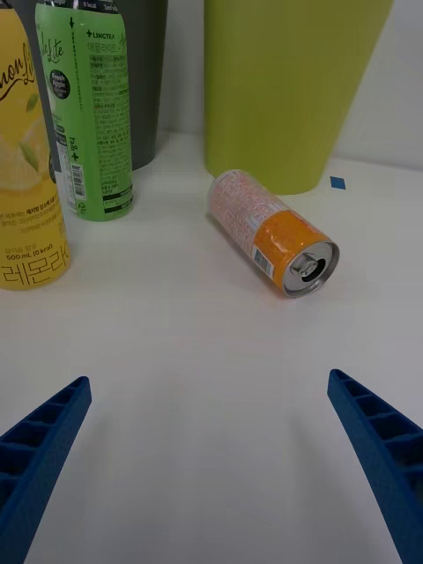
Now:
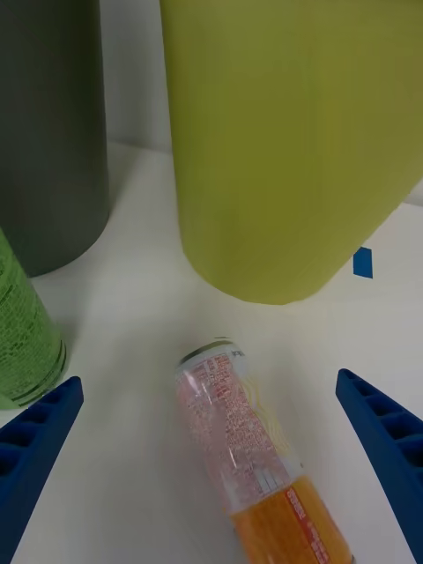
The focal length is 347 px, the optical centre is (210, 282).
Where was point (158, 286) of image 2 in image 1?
[192, 183]
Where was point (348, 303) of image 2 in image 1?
[329, 198]
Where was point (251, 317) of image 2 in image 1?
hidden
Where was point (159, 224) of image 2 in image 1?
[190, 160]
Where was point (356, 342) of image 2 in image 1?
[336, 212]
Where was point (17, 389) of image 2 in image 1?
[109, 185]
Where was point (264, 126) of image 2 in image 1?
[262, 23]
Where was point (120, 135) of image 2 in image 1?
[159, 122]
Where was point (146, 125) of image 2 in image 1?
[179, 113]
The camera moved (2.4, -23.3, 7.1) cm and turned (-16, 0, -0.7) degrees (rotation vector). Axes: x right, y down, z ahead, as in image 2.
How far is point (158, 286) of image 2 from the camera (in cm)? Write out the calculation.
Match in image 1: (192, 183)
Lens distortion: small
Corrected for the turn = (192, 183) rotated by (16, 0, 0.7) degrees = (192, 66)
Disparity in y = 66 - 286 = -220 px
Pixels from centre = 66 - 282 = -216 px
Depth = (focal length * move down - pixels from centre * move ahead) / disparity = (347 * (-23.3) - (-216) * 7.1) / (-220) = (-8085.1 - (-1533.6)) / (-220) = -6551.5 / (-220) = 29.8 cm
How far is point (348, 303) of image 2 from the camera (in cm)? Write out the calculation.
Match in image 1: (329, 198)
Lens distortion: small
Corrected for the turn = (329, 198) rotated by (16, 0, 0.7) degrees = (345, 87)
Disparity in y = 87 - 303 = -216 px
Pixels from centre = 87 - 282 = -195 px
Depth = (focal length * move down - pixels from centre * move ahead) / disparity = (347 * (-23.3) - (-195) * 7.1) / (-216) = (-8085.1 - (-1384.5)) / (-216) = -6700.6 / (-216) = 31.0 cm
